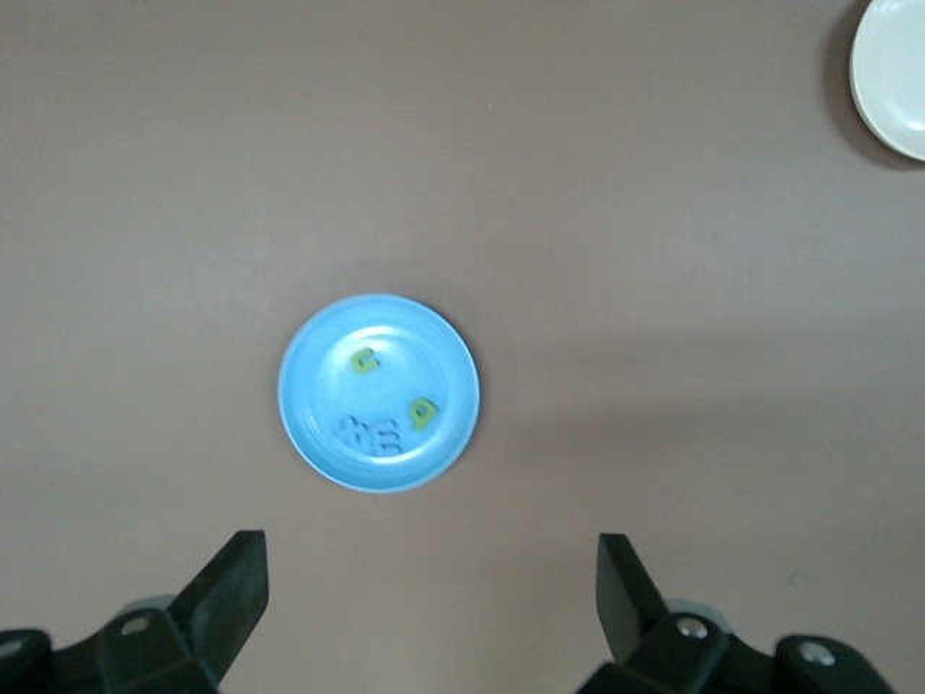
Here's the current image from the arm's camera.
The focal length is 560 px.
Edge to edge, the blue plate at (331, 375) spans 20.2 cm.
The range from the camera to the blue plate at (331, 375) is 57.7 cm.
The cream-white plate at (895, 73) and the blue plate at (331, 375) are 65.1 cm apart.
